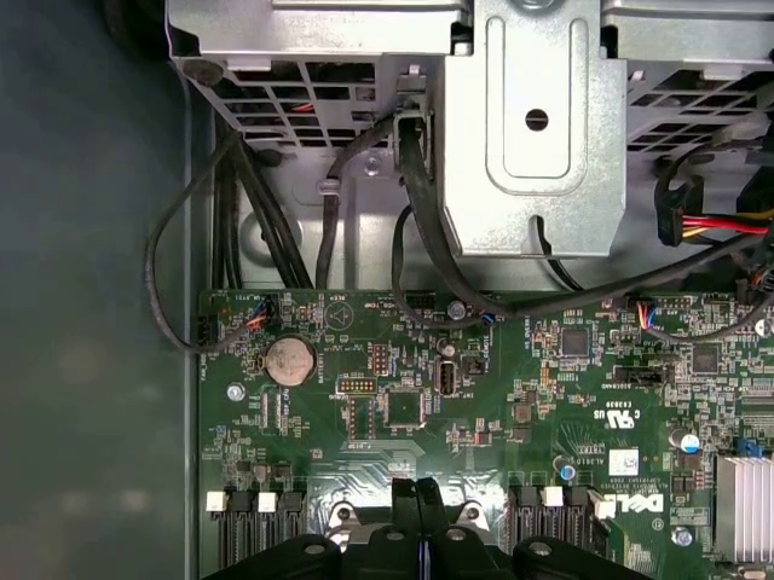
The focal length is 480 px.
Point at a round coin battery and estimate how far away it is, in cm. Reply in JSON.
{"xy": [288, 358], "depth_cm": 19.9}
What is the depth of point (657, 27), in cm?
12.6
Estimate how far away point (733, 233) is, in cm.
20.1
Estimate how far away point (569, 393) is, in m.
0.207
